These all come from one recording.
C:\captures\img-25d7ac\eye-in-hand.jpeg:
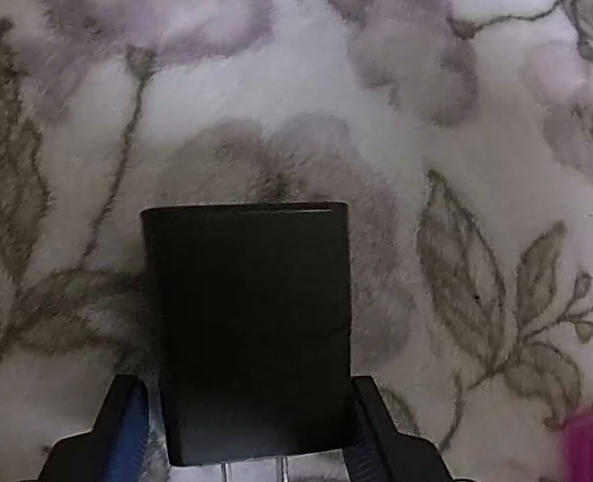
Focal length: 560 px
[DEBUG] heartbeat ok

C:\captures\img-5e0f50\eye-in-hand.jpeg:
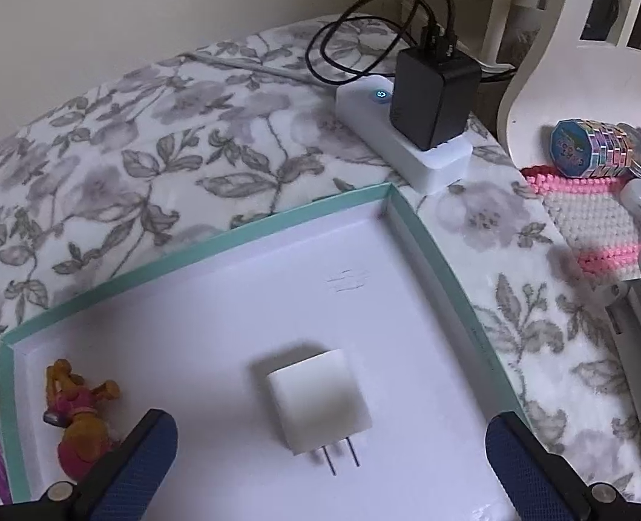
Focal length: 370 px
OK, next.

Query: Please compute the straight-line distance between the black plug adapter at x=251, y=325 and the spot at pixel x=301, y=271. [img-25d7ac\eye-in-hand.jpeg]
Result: 1.4 cm
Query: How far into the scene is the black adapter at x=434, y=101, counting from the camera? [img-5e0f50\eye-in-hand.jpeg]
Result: 20.7 cm
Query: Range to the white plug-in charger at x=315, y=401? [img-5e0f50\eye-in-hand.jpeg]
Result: 16.7 cm
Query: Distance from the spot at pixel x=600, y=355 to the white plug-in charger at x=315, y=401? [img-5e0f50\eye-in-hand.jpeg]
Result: 19.7 cm
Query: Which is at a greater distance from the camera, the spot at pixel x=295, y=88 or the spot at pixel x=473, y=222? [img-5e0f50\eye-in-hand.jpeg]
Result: the spot at pixel x=295, y=88
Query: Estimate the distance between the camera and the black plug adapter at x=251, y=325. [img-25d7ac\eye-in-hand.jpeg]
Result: 10.5 cm
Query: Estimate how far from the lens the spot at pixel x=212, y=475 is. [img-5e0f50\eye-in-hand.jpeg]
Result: 17.2 cm
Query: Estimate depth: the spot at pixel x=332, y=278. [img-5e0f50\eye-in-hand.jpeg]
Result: 23.0 cm
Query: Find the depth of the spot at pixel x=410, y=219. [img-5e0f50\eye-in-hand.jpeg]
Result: 22.3 cm
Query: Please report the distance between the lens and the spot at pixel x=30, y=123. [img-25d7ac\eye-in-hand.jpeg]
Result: 12.8 cm
